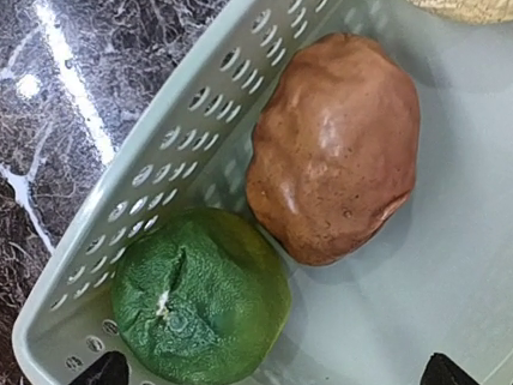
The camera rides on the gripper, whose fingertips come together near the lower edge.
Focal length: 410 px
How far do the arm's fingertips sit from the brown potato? My estimate: 65 millimetres.
